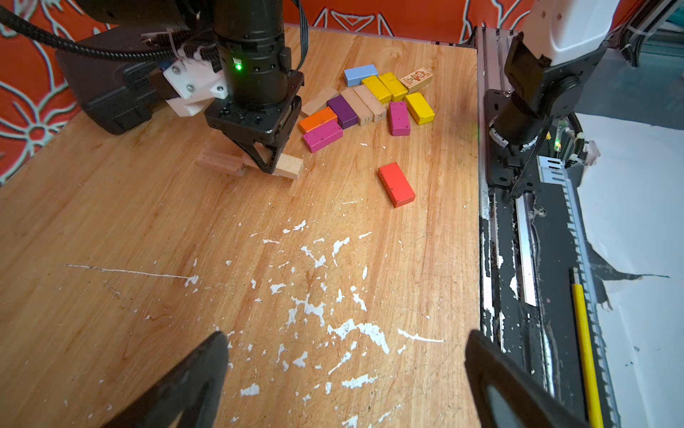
deeper of the spot at pixel (257, 21) and the spot at pixel (594, 408): the spot at pixel (594, 408)
the spot at pixel (365, 195) camera distance: 35.2 centimetres
the spot at pixel (595, 90) camera distance: 44.8 centimetres
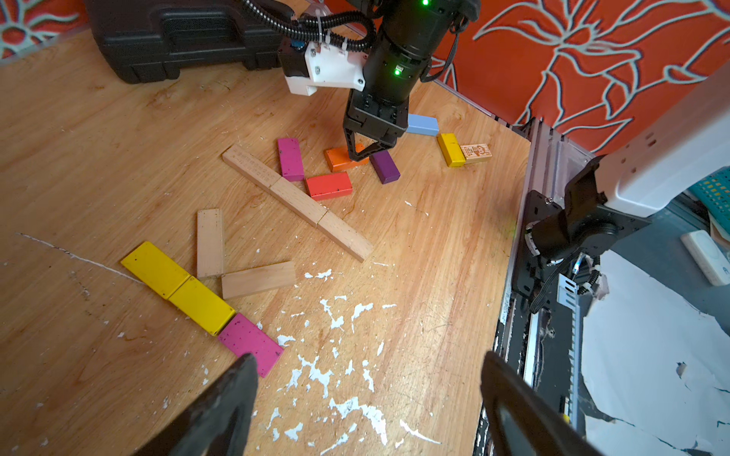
deeper of the spot at pixel (518, 95) and the spot at pixel (175, 43): the spot at pixel (518, 95)
the spot at pixel (201, 344) camera distance: 25.8 centimetres
the spot at pixel (614, 75) camera distance: 48.6 centimetres
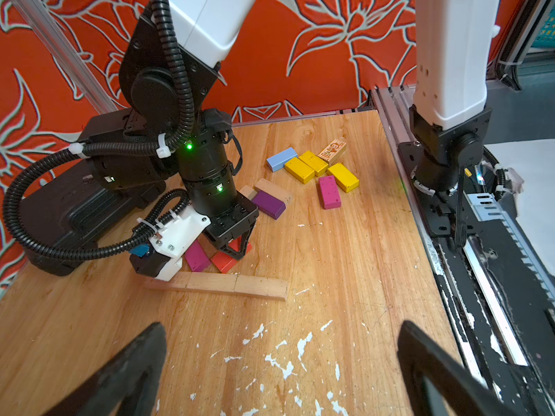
deeper of the spot at pixel (287, 174) and the spot at pixel (213, 397): the spot at pixel (287, 174)
the spot at pixel (449, 401) camera distance: 6.7 centimetres
the spot at pixel (411, 304) camera distance: 30.3 centimetres
